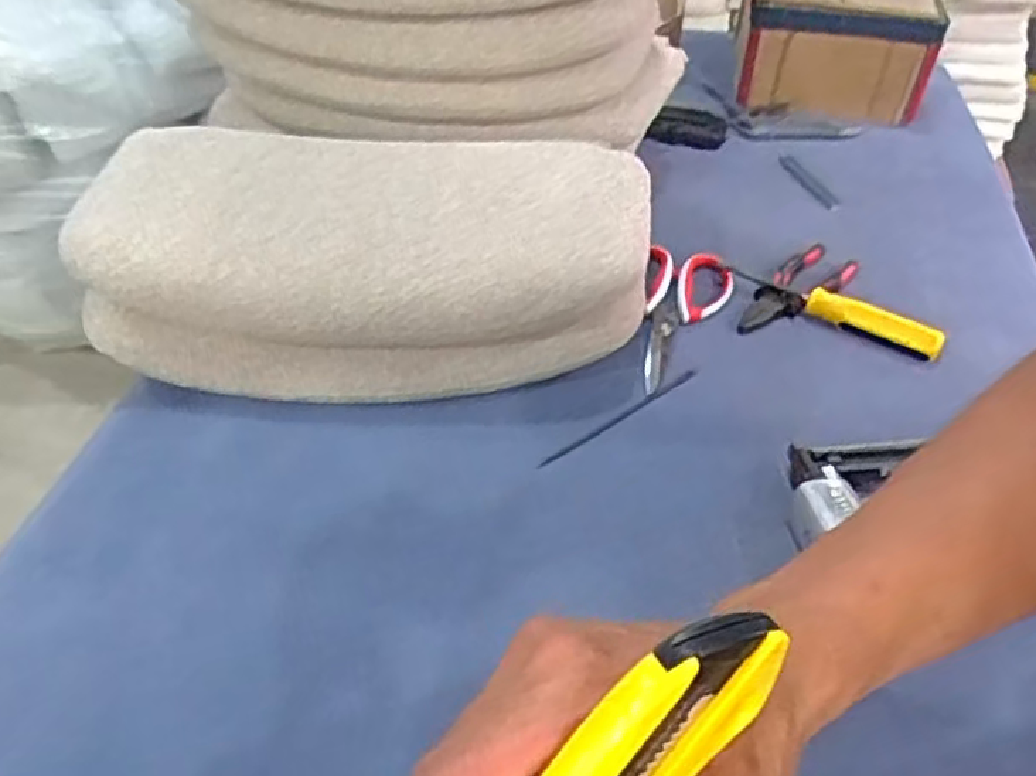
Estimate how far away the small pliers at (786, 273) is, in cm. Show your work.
Edges: (736, 330), (858, 262)
Real size parallel to the image plane ≈ 12.5 cm
Size in the image = √((858 − 736)² + (330 − 262)²) = 140 px
Focal length ≈ 890 px
Depth = focal length × real size / size in the image = 890 × 12.5 / 140 = 79.5 cm
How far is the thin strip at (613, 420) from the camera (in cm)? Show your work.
Edges: (538, 468), (695, 371)
Real size parallel to the image plane ≈ 14.2 cm
Size in the image = √((695 − 538)² + (468 − 371)²) = 185 px
Depth = focal length × real size / size in the image = 890 × 14.2 / 185 = 68.3 cm
